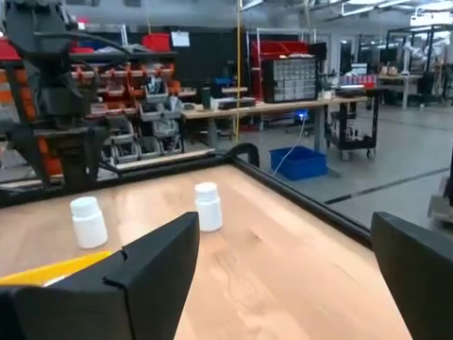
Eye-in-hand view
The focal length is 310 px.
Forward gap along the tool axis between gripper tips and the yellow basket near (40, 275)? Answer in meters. about 0.175 m
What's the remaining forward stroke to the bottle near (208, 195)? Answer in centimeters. about 32.8 cm
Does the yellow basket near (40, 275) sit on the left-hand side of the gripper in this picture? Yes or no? yes
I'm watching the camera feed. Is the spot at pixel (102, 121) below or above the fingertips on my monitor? above
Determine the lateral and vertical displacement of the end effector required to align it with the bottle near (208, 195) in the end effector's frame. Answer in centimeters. left by 8.2 cm, then down by 14.1 cm
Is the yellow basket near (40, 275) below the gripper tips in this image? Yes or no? yes
